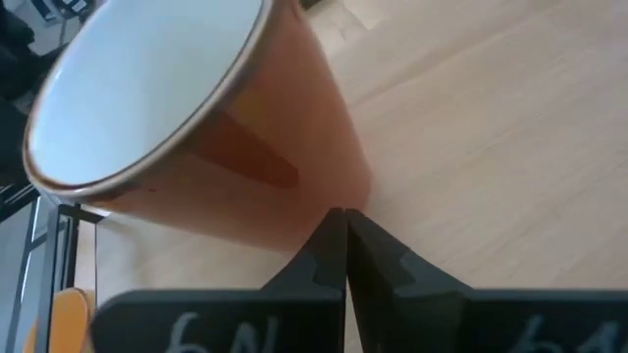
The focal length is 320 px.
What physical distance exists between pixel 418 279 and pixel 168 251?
0.191 m

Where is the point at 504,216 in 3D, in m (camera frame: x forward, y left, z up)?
(0.139, -0.085, -0.018)

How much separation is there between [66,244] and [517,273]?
2.031 feet

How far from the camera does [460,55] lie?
7.11 inches

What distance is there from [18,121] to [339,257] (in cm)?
19.0

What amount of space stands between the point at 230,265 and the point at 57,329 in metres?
0.236

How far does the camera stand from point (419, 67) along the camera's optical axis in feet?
0.619

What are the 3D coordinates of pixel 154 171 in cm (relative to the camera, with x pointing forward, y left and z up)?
(7.8, 3.9, 0.1)

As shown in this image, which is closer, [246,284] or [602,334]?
[602,334]

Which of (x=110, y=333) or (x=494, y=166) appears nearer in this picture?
(x=110, y=333)

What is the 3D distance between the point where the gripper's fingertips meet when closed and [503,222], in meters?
0.080

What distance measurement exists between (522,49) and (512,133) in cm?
5.1

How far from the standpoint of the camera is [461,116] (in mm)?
166

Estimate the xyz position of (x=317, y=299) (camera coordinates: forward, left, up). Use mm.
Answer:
(34, -1, -13)

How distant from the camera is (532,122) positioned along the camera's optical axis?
15.0 cm

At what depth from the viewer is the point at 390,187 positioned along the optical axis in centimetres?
16.6

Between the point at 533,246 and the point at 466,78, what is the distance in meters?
0.093

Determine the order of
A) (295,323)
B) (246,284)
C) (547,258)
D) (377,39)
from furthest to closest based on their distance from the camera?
(377,39)
(246,284)
(547,258)
(295,323)

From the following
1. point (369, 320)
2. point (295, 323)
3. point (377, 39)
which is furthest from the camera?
point (377, 39)

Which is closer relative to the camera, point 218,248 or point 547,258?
point 547,258

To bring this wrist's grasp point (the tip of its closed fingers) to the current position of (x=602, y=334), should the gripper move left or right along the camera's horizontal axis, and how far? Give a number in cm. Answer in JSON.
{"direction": "right", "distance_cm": 2.2}

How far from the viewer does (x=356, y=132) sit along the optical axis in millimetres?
188

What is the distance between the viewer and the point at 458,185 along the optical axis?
0.153 m

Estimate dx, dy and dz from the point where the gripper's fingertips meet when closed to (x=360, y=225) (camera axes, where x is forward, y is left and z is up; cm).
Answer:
(-1.8, -0.3, 0.4)

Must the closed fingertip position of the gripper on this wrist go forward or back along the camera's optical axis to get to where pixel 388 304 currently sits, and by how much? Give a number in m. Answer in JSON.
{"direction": "back", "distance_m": 0.046}

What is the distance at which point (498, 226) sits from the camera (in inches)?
5.46

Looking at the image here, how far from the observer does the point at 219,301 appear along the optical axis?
1.32 inches
